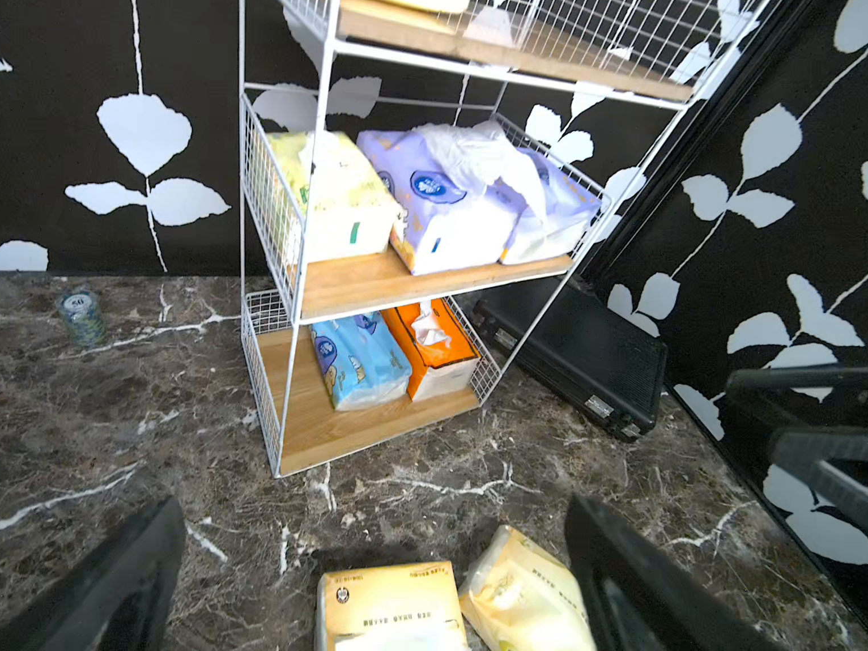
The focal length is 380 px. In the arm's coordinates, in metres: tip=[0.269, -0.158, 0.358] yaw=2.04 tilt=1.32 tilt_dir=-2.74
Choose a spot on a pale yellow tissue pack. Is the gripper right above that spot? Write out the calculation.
Pale yellow tissue pack: pixel (388, 607)
Spot straight below the gripper: below the image
Gap right in the image ≈ 0.078 m
Gap up in the image ≈ 0.043 m
Image right, in the arm's axes = (cos(yaw), sin(yaw)) = (cos(2.04), sin(2.04)) = (-0.452, 0.892)
Image up, in the arm's axes = (-sin(yaw), cos(yaw)) = (-0.892, -0.452)
Move = gap right × image right + gap up × image up = 0.078 × (-0.452, 0.892) + 0.043 × (-0.892, -0.452) = (-0.074, 0.050) m
Goal = tip + move = (0.269, -0.158) + (-0.074, 0.050) = (0.195, -0.108) m
Length of the move = √((-0.074)² + 0.050²) = 0.089 m
Lined up (within 0.02 m)? 0.089 ≥ 0.02, so no
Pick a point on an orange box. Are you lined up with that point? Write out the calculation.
Orange box: pixel (442, 364)
Spot straight below the gripper: below the image
Gap right in the image ≈ 0.146 m
Gap up in the image ≈ 0.281 m
Image right, in the arm's axes = (cos(yaw), sin(yaw)) = (cos(2.04), sin(2.04)) = (-0.452, 0.892)
Image up, in the arm's axes = (-sin(yaw), cos(yaw)) = (-0.892, -0.452)
Move = gap right × image right + gap up × image up = 0.146 × (-0.452, 0.892) + 0.281 × (-0.892, -0.452) = (-0.317, 0.003) m
Goal = tip + move = (0.269, -0.158) + (-0.317, 0.003) = (-0.048, -0.155) m
Length of the move = √((-0.317)² + 0.003²) = 0.317 m
Lined up (within 0.02 m)? 0.317 ≥ 0.02, so no
